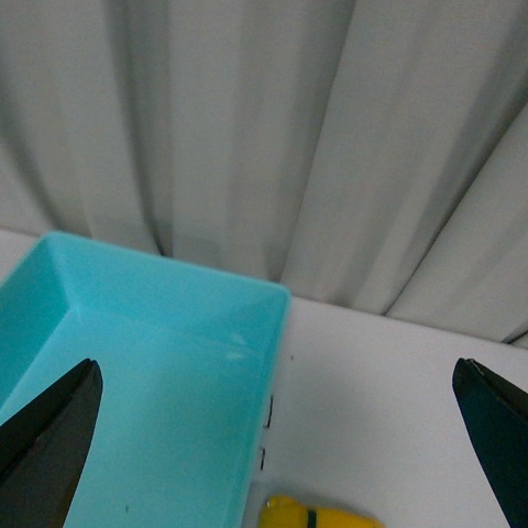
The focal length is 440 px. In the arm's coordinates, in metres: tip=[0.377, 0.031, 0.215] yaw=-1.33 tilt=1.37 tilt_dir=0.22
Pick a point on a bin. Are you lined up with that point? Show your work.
Bin: at (155, 374)
Where the gripper would land, going straight down: below the picture
Error right in the picture ≈ -0.052 m
Error up in the picture ≈ 0.195 m
Picture right, in the arm's axes = (cos(yaw), sin(yaw)) = (cos(-1.33), sin(-1.33)) = (0.238, -0.971)
Picture up, in the arm's axes = (-sin(yaw), cos(yaw)) = (0.971, 0.238)
Move = error right × picture right + error up × picture up = -0.052 × (0.238, -0.971) + 0.195 × (0.971, 0.238) = (0.177, 0.097) m
Goal = tip + move = (0.377, 0.031) + (0.177, 0.097) = (0.554, 0.128) m
Distance to move = √(0.177² + 0.097²) = 0.202 m
Lined up (within 0.02 m)? 0.202 ≥ 0.02, so no
